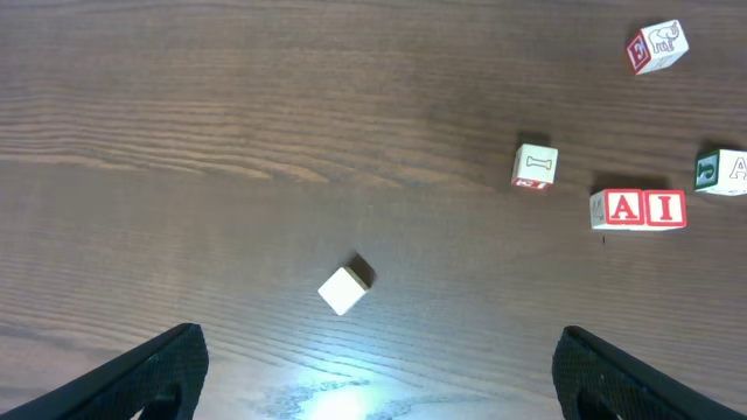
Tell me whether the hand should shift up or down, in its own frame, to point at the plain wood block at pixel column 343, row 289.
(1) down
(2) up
(1)
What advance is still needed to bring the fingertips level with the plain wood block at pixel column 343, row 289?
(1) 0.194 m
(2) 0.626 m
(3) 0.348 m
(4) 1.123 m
(1)
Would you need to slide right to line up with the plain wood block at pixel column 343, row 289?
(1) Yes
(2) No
(2)
